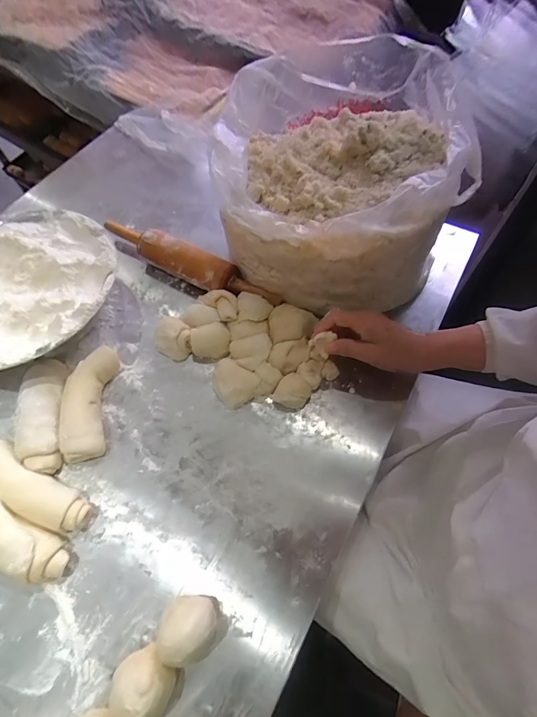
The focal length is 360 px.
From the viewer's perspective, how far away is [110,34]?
983 mm

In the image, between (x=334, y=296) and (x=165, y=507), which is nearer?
(x=165, y=507)

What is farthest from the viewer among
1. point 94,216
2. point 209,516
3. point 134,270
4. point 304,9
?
point 304,9

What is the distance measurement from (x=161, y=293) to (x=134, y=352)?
11.6cm

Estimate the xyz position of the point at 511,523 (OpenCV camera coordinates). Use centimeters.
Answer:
(20.1, 13.6, 30.0)

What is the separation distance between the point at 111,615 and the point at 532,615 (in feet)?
1.261

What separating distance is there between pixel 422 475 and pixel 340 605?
19.5 centimetres

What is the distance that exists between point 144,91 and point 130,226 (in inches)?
18.73

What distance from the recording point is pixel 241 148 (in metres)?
0.452

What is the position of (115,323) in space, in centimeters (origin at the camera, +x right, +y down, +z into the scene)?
(-24.0, -5.5, 57.0)

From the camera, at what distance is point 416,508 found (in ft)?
1.537

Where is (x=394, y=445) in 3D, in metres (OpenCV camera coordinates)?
(0.181, 0.125, 0.523)

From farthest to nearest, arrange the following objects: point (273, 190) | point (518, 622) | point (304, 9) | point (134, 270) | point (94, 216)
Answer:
point (304, 9), point (94, 216), point (134, 270), point (273, 190), point (518, 622)

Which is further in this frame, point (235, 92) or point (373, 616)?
point (235, 92)

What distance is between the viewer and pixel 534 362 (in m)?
0.407

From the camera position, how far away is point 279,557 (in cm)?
40.7

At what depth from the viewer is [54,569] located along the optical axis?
0.387 meters

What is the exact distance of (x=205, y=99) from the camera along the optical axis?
849 mm

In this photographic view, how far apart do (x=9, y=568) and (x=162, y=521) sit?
0.152m

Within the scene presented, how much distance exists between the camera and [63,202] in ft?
2.479

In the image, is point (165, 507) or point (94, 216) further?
point (94, 216)

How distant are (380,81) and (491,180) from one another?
0.528 metres

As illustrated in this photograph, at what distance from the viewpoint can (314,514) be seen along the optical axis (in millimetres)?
425
